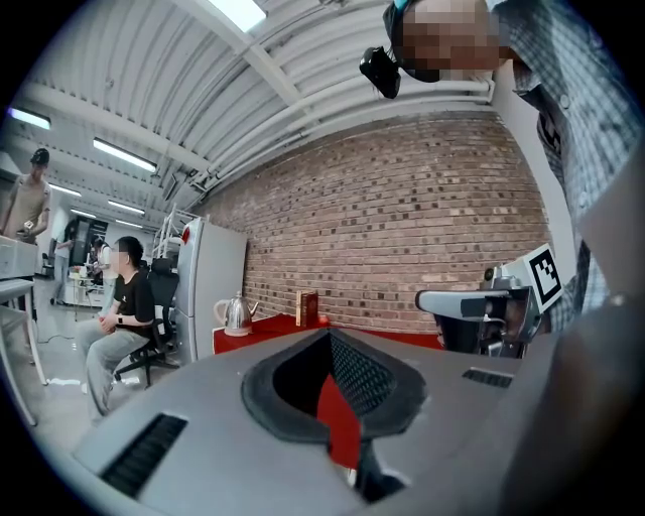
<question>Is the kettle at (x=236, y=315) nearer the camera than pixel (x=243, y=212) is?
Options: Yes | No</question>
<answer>Yes</answer>
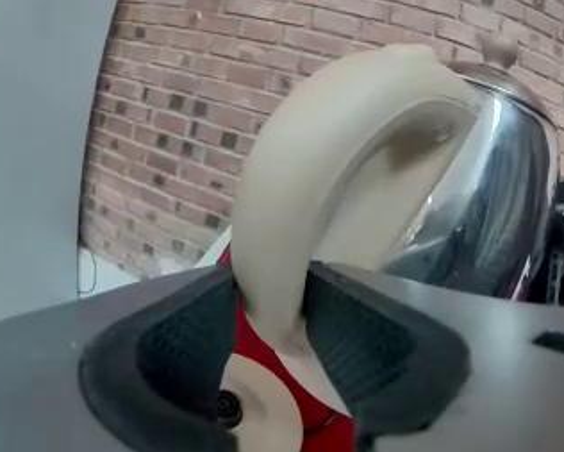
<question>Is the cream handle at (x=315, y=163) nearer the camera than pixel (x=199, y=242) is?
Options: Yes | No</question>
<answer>Yes</answer>
